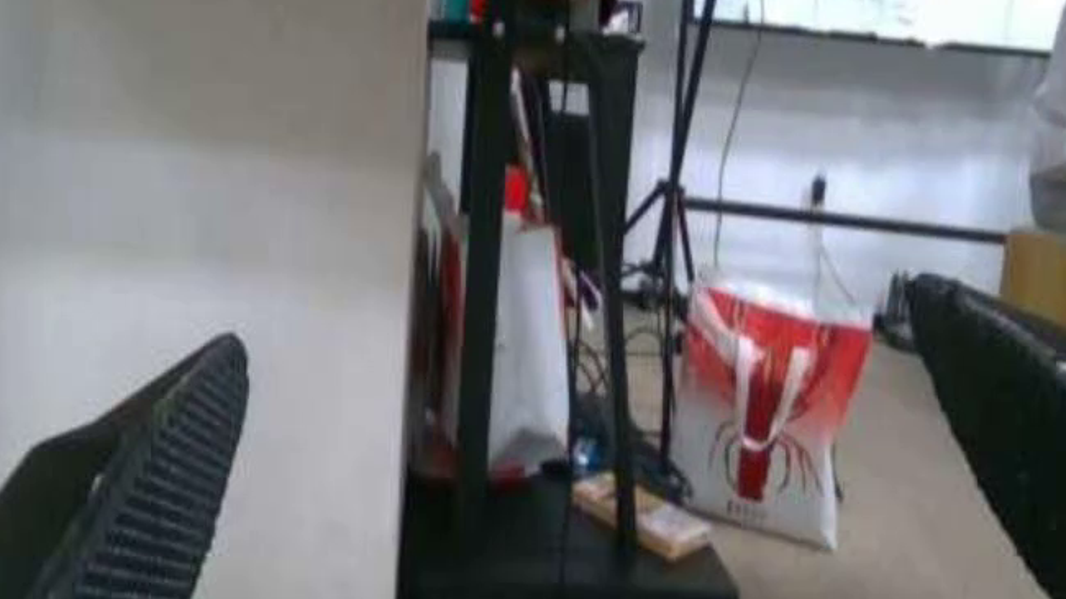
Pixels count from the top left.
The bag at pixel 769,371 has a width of twenty-six centimetres.
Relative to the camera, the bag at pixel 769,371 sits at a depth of one hundred thirty centimetres.
